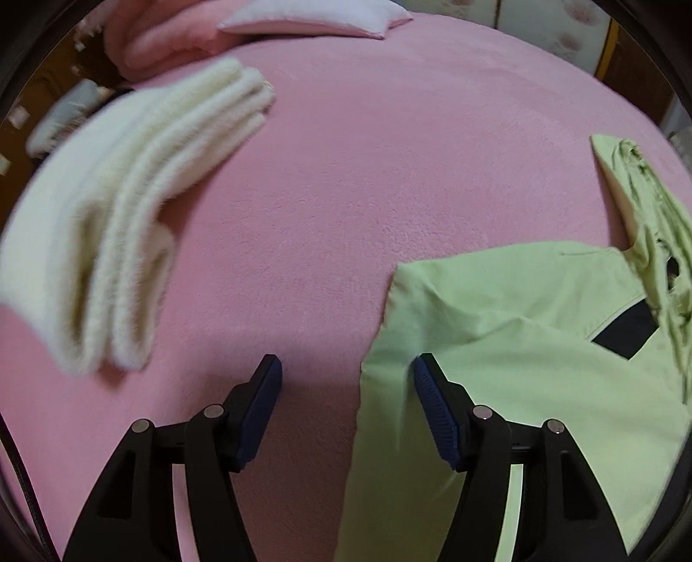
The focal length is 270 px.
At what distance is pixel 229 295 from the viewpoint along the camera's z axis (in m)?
0.144

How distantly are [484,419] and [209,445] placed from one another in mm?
85

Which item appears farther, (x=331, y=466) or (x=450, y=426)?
(x=331, y=466)

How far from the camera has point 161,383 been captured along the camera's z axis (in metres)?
0.127

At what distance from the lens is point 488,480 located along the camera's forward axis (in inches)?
1.91

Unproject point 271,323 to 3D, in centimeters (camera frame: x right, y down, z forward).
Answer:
(-3.8, 1.5, 13.7)

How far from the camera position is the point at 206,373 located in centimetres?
12.8

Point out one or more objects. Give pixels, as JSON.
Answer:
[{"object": "folded white fluffy blanket", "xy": [120, 225]}, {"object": "jacket", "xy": [519, 346]}, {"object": "hood", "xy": [648, 225]}, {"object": "bed", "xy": [346, 172]}, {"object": "rolled pink blanket", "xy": [164, 39]}, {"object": "white pillow", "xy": [312, 19]}]

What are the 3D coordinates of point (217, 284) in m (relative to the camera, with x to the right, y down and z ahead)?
(-0.074, -0.006, 0.146)

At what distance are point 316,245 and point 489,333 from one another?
0.105 m

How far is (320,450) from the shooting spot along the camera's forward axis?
0.375 feet

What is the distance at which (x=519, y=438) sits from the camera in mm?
66

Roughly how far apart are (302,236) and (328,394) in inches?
3.54

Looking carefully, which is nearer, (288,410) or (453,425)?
(453,425)

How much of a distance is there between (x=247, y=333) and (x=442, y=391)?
9.9 centimetres

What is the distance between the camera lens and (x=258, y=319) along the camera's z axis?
0.138m

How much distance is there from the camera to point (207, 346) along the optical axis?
0.436 feet
